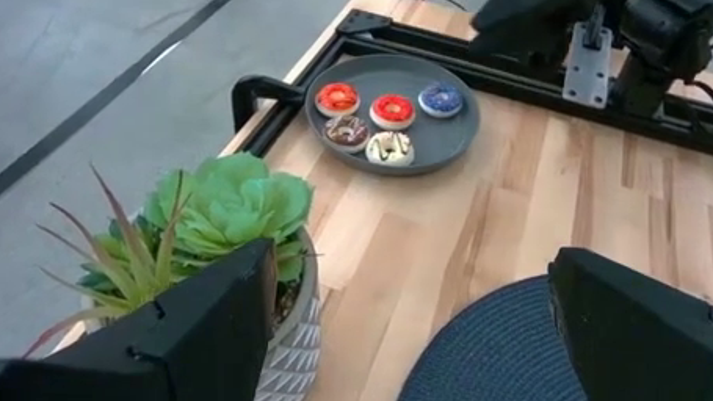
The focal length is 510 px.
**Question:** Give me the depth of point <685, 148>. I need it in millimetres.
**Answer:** about 568 millimetres

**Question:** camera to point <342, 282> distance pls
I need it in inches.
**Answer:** about 17.3 inches

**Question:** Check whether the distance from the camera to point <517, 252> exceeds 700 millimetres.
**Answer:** no

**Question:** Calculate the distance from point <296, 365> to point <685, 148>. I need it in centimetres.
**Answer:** about 51.3 centimetres

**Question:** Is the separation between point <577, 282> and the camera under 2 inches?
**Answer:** no

